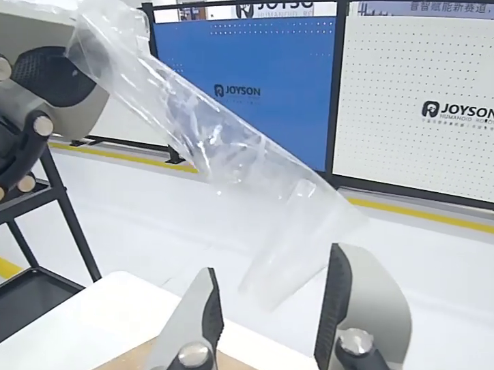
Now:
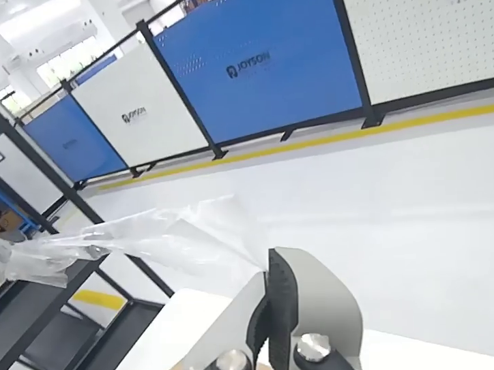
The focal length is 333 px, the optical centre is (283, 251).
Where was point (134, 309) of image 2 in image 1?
[35, 278]
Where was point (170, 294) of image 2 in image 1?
[96, 277]
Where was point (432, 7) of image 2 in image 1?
[407, 117]
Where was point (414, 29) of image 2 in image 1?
[387, 127]
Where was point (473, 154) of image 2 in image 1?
[405, 246]
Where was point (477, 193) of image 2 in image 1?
[402, 280]
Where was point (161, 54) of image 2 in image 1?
[155, 41]
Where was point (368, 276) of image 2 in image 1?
[291, 324]
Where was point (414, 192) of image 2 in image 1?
hidden
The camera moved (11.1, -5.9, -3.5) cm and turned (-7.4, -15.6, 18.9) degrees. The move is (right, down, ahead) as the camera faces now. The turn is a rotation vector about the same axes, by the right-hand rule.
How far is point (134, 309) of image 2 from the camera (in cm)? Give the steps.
Same point in image 1: (35, 278)
Lens distortion: too large to triangulate
Depth ≈ 120.0 cm
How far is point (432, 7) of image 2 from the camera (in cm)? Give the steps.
Same point in image 1: (407, 117)
Lens distortion: too large to triangulate
Depth ≈ 167.4 cm
